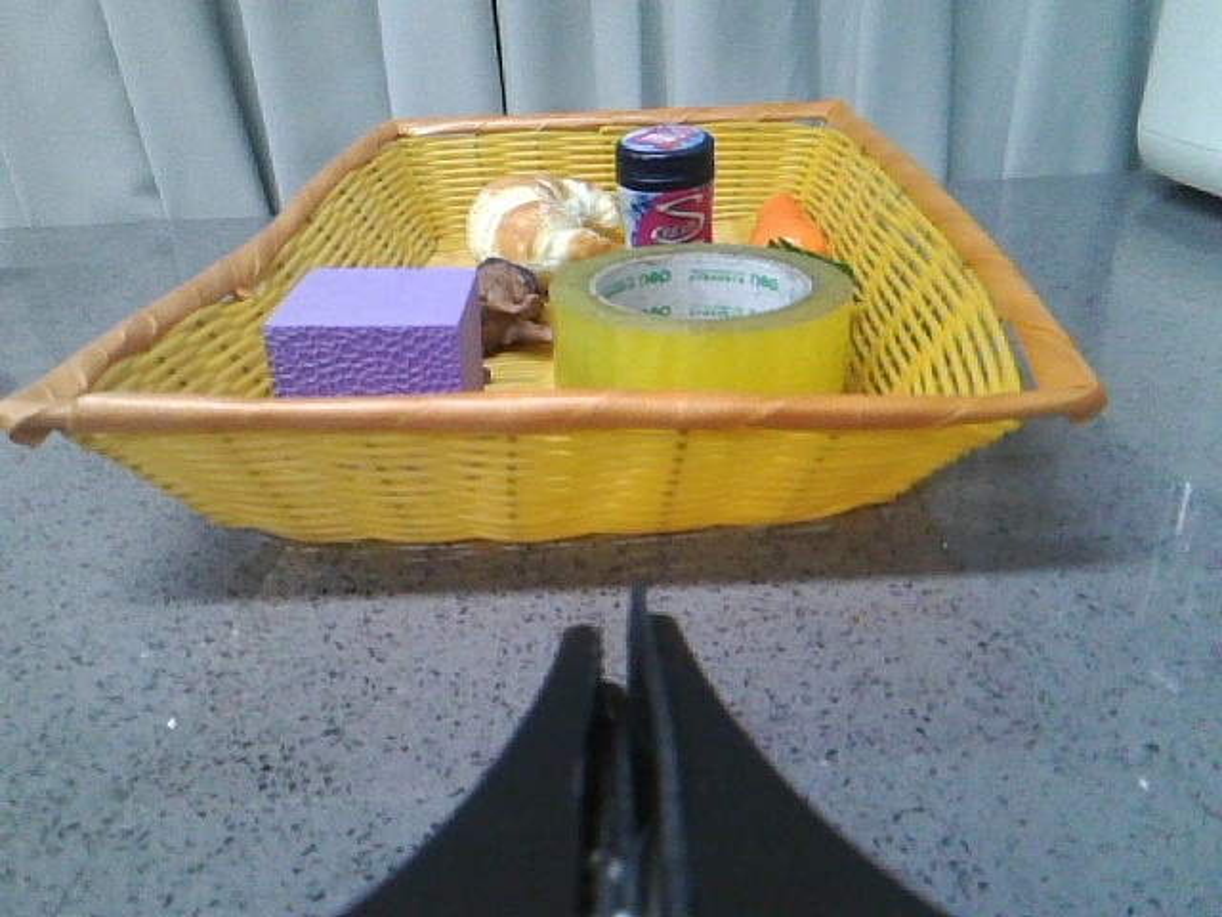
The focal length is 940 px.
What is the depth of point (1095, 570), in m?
0.272
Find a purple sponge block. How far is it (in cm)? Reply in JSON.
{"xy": [371, 327], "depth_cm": 29.1}
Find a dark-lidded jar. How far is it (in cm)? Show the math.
Pixel: (665, 186)
Edge pixels: (617, 185), (711, 185)
Span in pixels = 711 - 617 = 94 px
Real span: about 4.5 cm
Distance from the camera = focal length * real span / span in pixels = 940 * 4.5 / 94 = 45.0 cm
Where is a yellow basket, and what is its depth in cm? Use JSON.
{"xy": [552, 461], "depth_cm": 25.8}
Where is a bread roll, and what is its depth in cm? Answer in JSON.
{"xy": [541, 214], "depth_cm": 48.1}
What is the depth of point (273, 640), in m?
0.265
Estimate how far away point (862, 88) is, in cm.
69.5
